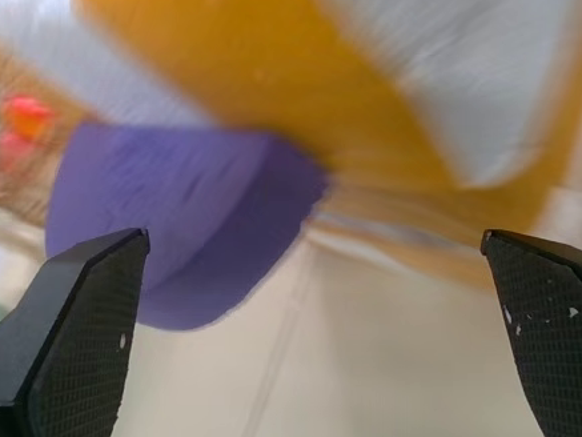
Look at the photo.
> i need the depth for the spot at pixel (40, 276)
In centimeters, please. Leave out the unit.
7.1
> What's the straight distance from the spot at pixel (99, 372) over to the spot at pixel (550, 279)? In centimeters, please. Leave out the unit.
6.9
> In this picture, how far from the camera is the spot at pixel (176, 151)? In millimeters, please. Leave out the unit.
116
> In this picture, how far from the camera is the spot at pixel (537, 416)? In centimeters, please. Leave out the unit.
8.7
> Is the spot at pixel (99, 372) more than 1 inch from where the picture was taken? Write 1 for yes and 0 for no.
1
